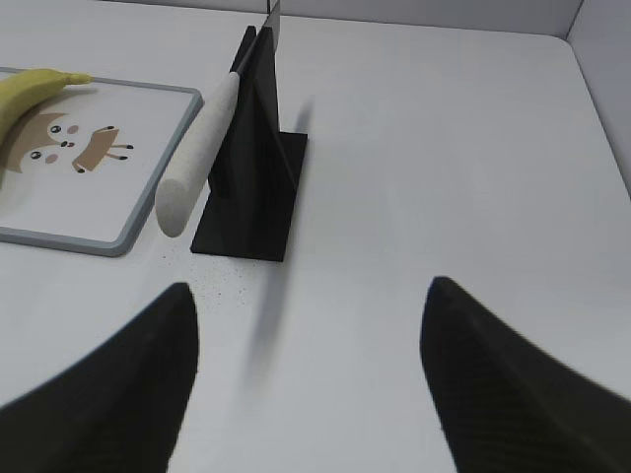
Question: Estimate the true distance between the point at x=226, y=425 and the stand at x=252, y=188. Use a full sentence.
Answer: In the real scene, the point at x=226, y=425 and the stand at x=252, y=188 are separated by 17.8 centimeters, point to point.

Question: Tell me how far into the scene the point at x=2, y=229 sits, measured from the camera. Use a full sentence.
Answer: The distance from the camera to the point at x=2, y=229 is 41.3 centimeters.

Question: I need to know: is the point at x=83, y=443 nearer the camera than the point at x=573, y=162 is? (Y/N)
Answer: Y

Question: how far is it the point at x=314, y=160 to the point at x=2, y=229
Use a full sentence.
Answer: distance from the point at x=314, y=160 to the point at x=2, y=229 is roughly 27.9 centimeters

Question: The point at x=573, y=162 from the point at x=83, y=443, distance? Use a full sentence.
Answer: Taking depth into account, the point at x=573, y=162 and the point at x=83, y=443 are 51.0 centimeters apart.

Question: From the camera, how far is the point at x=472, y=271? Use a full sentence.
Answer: By my estimate, the point at x=472, y=271 is 39.8 centimeters from the camera.

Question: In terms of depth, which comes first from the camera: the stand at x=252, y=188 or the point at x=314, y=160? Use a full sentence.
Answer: Comparing how far the stand at x=252, y=188 and the point at x=314, y=160 are from the camera, the nearer is the stand at x=252, y=188.

